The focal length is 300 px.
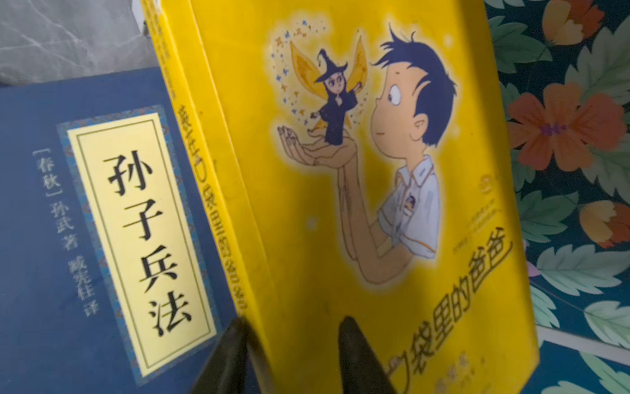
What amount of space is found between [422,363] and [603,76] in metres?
0.253

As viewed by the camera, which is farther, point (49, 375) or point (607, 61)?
point (607, 61)

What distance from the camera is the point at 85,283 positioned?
0.106 m

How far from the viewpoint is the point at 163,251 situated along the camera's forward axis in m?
0.120

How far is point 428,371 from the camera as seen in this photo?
137 millimetres

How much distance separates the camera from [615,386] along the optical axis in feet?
1.072

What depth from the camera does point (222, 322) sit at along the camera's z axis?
137 millimetres

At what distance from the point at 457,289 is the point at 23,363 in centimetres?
16.4

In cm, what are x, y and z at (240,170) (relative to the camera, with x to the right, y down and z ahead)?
(-2.1, -0.7, 8.5)

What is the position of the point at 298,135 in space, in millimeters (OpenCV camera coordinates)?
(-5, -19, 96)

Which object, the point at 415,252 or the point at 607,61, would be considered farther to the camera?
the point at 607,61

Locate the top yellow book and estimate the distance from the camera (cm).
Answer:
(354, 178), 11.0 cm

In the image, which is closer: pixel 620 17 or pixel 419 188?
pixel 419 188

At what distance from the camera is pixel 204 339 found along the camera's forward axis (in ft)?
0.439

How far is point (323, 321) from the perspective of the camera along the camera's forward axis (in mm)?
104

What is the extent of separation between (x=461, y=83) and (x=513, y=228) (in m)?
0.079

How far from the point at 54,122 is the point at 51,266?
0.046 meters

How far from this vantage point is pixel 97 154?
0.103 m
